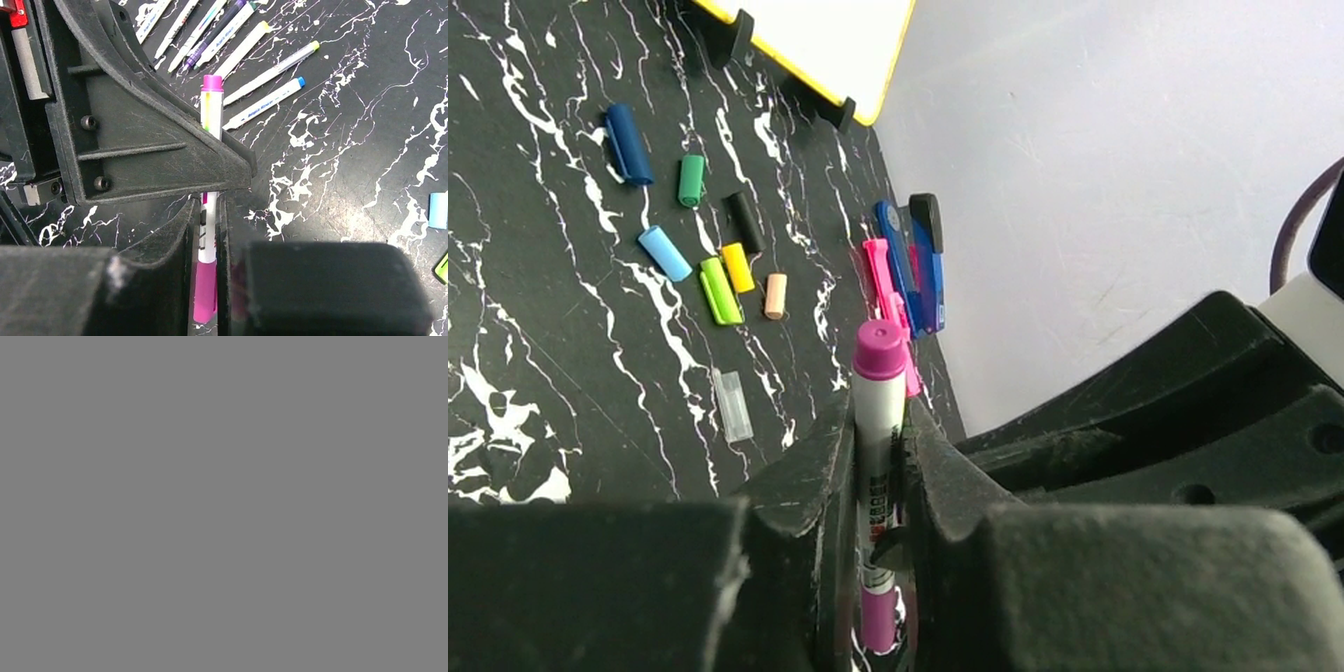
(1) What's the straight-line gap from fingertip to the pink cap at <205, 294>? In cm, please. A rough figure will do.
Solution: 6
